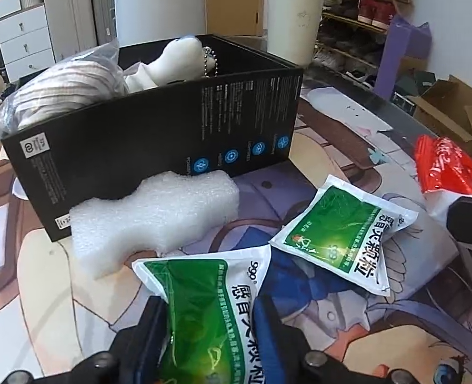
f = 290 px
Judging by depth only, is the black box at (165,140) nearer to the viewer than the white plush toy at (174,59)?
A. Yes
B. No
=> A
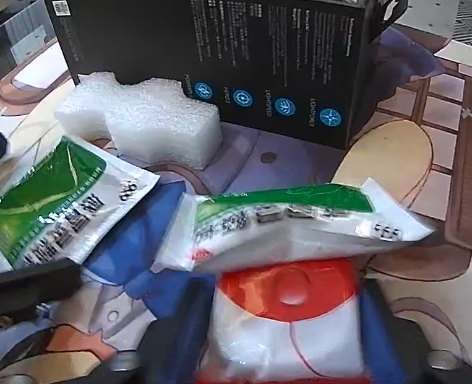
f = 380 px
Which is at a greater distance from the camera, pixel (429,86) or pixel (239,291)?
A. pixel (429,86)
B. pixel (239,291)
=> A
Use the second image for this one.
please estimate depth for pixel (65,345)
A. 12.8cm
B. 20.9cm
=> A
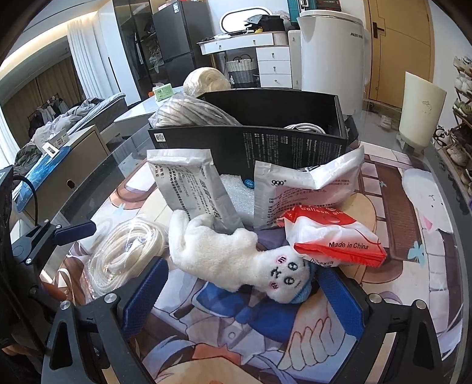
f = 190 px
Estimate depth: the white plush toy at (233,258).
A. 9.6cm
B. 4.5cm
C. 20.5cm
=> A
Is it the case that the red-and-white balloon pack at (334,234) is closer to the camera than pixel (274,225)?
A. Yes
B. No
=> A
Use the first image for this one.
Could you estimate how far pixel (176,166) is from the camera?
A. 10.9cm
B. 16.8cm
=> B
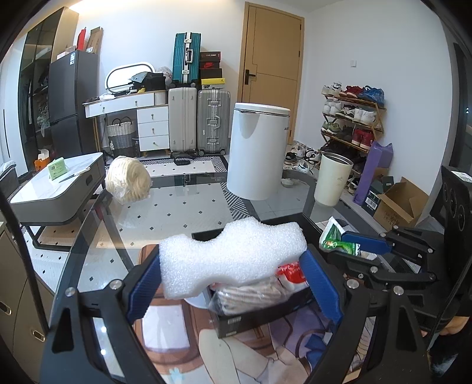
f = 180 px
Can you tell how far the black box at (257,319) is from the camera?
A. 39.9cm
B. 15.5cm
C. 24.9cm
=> B
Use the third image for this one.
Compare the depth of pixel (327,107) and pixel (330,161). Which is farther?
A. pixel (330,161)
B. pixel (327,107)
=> B
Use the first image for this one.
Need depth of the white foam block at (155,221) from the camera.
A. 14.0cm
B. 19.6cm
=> A
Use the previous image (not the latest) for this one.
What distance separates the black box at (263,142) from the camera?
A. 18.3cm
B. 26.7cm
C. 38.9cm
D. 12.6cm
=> D
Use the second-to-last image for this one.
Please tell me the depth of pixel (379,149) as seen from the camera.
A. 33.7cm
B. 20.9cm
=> B
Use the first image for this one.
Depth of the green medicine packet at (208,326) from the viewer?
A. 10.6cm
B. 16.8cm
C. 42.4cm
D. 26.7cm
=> A
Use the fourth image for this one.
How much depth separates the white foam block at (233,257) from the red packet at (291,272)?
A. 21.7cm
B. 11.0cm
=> B
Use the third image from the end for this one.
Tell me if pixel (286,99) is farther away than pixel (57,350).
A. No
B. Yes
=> B
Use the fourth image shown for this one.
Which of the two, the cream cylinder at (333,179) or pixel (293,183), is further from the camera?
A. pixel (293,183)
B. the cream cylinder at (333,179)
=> A
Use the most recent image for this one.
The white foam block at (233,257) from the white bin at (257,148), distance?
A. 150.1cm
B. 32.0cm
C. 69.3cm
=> B
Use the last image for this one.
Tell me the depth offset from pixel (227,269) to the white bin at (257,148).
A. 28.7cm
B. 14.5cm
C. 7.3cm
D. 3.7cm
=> A
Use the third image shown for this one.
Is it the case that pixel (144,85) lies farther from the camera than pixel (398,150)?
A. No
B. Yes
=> B
